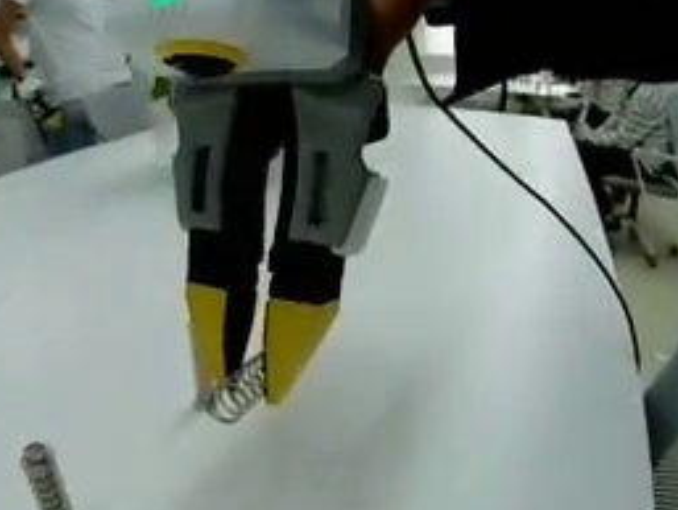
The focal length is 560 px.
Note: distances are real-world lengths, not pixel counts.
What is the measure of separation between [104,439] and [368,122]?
23.8 cm

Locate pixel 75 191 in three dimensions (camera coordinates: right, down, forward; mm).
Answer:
(-457, -119, 900)

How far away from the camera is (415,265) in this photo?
554mm

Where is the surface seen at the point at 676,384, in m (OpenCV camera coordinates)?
(0.235, 0.079, 0.325)

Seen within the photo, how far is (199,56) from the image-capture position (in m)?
0.154

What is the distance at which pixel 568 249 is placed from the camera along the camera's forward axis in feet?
1.981

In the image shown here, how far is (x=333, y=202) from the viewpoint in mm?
199

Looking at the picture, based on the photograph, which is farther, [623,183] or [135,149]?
[623,183]

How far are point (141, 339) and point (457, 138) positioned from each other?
41.69 inches

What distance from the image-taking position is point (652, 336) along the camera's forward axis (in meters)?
2.039

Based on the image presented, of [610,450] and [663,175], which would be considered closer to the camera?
[610,450]

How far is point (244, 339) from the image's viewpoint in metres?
0.228

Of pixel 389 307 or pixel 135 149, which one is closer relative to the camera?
pixel 389 307

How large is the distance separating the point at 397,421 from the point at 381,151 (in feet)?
2.807

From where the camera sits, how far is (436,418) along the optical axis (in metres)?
0.325

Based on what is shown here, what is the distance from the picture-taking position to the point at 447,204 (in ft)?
2.486

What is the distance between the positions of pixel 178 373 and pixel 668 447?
1.132ft

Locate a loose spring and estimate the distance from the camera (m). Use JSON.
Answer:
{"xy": [238, 395], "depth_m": 0.222}
